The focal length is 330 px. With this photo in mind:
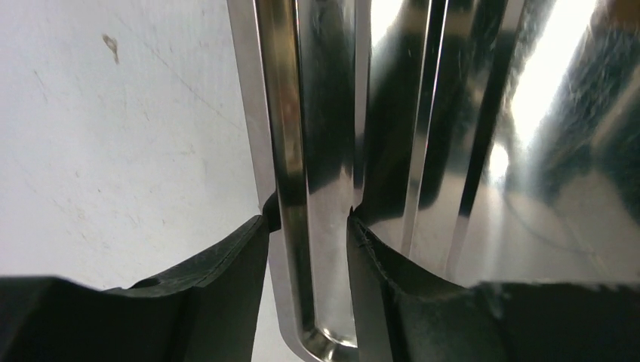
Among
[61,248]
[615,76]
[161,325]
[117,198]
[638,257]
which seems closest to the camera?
[161,325]

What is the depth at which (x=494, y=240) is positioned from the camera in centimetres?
13.5

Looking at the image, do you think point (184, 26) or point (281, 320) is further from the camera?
point (281, 320)

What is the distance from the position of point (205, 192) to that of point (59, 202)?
0.384 feet

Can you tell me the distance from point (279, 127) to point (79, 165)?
131mm

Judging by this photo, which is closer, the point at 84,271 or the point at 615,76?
the point at 615,76

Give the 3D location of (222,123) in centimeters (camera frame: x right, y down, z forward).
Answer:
(-4.2, -2.7, 14.3)

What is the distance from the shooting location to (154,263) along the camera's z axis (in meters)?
0.217

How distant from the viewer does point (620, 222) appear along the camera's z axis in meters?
0.116

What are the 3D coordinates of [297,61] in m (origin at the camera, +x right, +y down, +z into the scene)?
(-0.008, -0.046, 0.121)

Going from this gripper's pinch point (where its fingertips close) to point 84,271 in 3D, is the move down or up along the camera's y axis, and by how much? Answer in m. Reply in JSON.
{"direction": "down", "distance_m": 0.050}

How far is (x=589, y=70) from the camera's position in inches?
3.75

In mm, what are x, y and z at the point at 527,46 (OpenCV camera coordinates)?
(63, -42, 97)

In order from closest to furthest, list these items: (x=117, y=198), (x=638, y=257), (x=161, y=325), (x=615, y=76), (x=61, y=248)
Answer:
(x=161, y=325)
(x=615, y=76)
(x=638, y=257)
(x=117, y=198)
(x=61, y=248)

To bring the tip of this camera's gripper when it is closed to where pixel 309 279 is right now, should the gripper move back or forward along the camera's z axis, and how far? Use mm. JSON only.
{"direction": "forward", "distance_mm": 33}

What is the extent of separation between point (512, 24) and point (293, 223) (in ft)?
0.375

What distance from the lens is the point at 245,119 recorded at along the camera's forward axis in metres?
0.139

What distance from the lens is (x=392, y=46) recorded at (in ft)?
0.356

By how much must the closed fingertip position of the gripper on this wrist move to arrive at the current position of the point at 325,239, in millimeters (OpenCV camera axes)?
(9, 10, 14)

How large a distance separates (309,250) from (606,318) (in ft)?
0.477

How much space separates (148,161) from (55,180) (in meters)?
0.080

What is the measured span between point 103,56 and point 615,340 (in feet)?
0.588

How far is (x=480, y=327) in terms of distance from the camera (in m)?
0.033

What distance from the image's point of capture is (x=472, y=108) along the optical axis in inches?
4.37

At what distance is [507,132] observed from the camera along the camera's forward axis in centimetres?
11.1

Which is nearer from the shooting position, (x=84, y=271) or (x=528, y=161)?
(x=528, y=161)

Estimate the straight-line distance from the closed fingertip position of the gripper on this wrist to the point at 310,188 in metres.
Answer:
0.016
